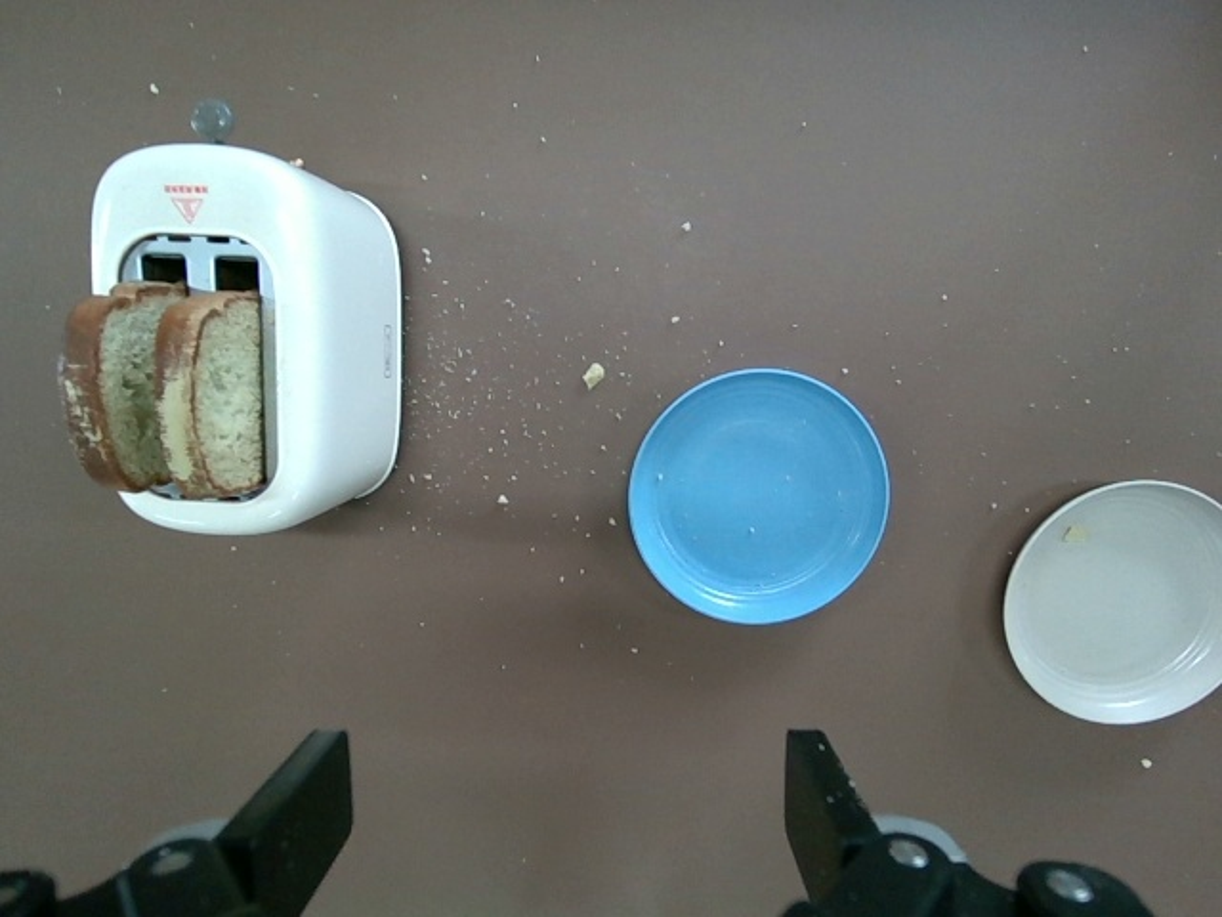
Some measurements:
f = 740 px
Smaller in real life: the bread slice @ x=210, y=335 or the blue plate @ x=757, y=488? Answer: the bread slice
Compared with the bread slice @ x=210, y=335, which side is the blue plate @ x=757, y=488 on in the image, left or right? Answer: right
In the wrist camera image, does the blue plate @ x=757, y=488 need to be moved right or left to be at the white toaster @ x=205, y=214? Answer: left
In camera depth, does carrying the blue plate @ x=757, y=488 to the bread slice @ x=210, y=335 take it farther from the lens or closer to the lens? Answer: closer
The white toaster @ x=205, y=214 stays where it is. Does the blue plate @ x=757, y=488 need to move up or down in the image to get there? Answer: up
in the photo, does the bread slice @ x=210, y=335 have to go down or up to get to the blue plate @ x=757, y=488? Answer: down
